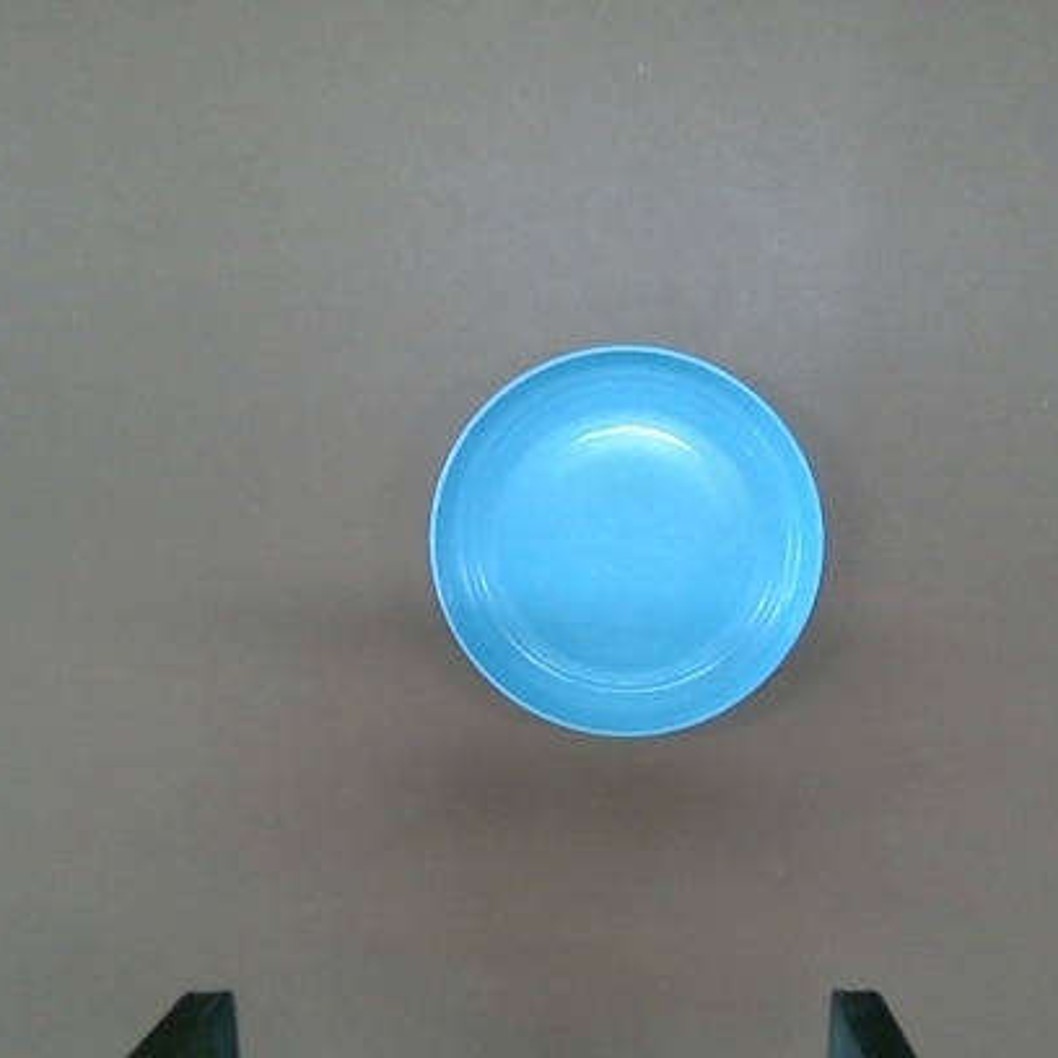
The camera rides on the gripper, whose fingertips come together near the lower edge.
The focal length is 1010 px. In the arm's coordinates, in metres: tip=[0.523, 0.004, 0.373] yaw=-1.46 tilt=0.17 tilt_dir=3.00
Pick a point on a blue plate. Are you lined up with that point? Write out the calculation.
Blue plate: pixel (628, 506)
Spot straight below the gripper: (608, 574)
Gap right in the image ≈ 0.011 m
Gap up in the image ≈ 0.034 m
Image right, in the arm's axes = (cos(yaw), sin(yaw)) = (cos(-1.46), sin(-1.46)) = (0.111, -0.994)
Image up, in the arm's axes = (-sin(yaw), cos(yaw)) = (0.994, 0.111)
Move = gap right × image right + gap up × image up = 0.011 × (0.111, -0.994) + 0.034 × (0.994, 0.111) = (0.035, -0.007) m
New position = tip + move = (0.523, 0.004) + (0.035, -0.007) = (0.558, -0.003) m
Length of the move = √(0.035² + (-0.007)²) = 0.036 m
Lined up (within 0.02 m)? 0.036 ≥ 0.02, so no
